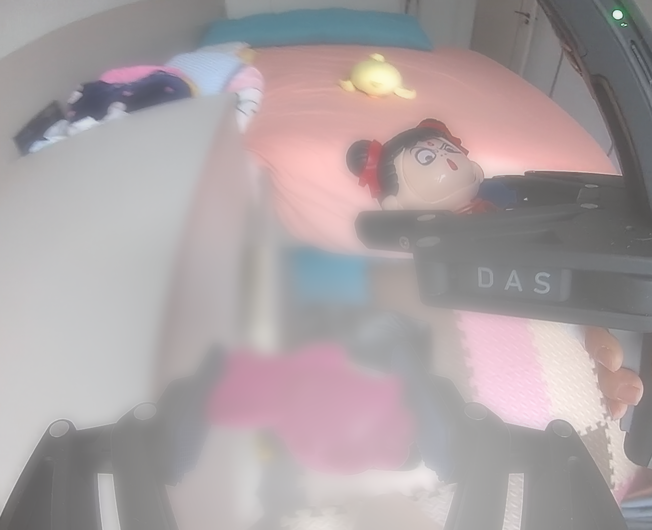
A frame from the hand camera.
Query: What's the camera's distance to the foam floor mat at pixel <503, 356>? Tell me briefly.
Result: Looks like 882mm.
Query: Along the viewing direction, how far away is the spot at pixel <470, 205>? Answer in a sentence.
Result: It's 136mm away.
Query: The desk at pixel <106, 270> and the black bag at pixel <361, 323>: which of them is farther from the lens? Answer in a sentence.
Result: I'd go with the black bag.
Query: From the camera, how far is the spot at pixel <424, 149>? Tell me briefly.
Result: Maybe 134mm.
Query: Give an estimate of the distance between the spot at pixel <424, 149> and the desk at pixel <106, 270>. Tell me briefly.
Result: Roughly 214mm in a straight line.
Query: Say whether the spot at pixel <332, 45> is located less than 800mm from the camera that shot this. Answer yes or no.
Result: No.
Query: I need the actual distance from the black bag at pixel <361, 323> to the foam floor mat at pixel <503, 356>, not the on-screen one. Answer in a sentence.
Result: It comes to 543mm.
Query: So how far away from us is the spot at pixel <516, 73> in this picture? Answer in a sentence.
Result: The depth is 1929mm.
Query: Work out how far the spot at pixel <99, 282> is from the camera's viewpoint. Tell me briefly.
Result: 177mm, roughly.
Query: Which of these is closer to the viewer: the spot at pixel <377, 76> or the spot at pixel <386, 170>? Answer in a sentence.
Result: That's the spot at pixel <386, 170>.
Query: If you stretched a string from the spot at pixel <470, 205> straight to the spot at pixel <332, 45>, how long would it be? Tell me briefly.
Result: ~1871mm
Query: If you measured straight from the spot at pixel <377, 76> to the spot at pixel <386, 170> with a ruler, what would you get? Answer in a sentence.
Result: I get 1012mm.
